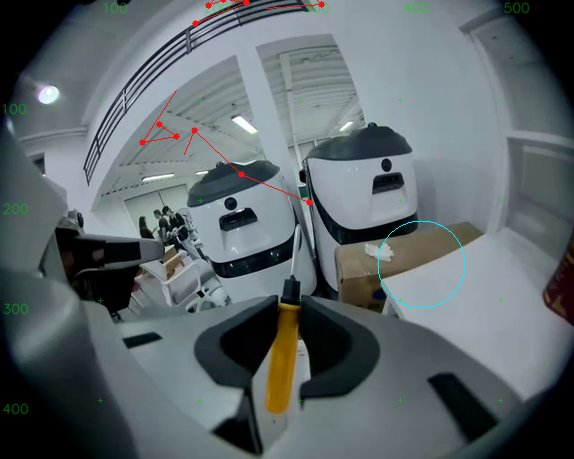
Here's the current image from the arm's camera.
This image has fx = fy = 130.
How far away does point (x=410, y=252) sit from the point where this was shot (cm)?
About 32.4 centimeters

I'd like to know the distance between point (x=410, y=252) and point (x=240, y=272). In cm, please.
About 69.8 centimeters

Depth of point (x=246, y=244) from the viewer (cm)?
About 60.9 centimeters

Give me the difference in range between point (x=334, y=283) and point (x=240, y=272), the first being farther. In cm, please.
About 13.7 centimeters

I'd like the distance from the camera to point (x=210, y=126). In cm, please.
About 234.5 centimeters

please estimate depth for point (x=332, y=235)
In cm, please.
About 64.7 centimeters

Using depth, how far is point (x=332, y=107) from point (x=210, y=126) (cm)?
About 316.3 centimeters

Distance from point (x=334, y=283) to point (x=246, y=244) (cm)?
About 56.7 centimeters

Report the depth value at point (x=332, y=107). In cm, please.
About 288.8 centimeters

